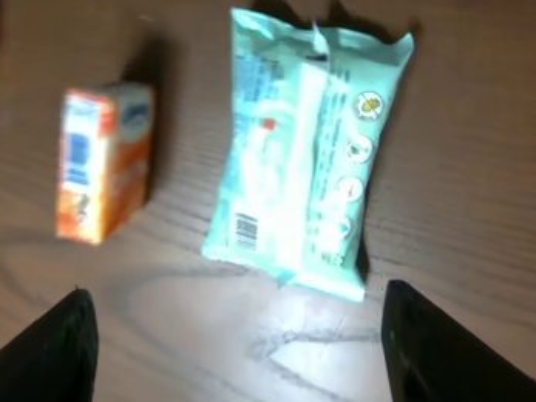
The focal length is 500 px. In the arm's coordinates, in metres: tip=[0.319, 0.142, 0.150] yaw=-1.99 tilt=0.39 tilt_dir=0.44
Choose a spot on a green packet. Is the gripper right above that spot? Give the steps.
Green packet: pixel (315, 78)
Where the gripper would land: (324, 173)
Error right in the image ≈ -0.005 m
Error up in the image ≈ 0.043 m
Image right, in the arm's axes = (cos(yaw), sin(yaw)) = (cos(-1.99), sin(-1.99)) = (-0.407, -0.913)
Image up, in the arm's axes = (-sin(yaw), cos(yaw)) = (0.913, -0.407)
Move = error right * image right + error up * image up = -0.005 * (-0.407, -0.913) + 0.043 * (0.913, -0.407) = (0.041, -0.013) m
Goal = tip + move = (0.319, 0.142) + (0.041, -0.013) = (0.360, 0.129) m
Length of the move = sqrt(0.041^2 + (-0.013)^2) = 0.043 m
Lined up (within 0.02 m)? 0.043 >= 0.02, so no
